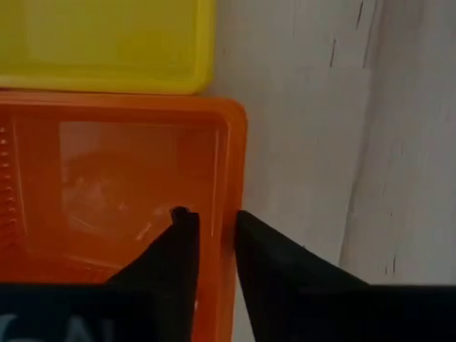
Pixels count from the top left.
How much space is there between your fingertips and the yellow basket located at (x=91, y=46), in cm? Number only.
13.0
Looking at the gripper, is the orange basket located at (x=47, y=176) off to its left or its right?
left
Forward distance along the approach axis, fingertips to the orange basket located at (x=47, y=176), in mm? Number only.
86
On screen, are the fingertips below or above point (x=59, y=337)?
above
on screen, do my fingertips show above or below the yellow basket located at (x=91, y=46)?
below
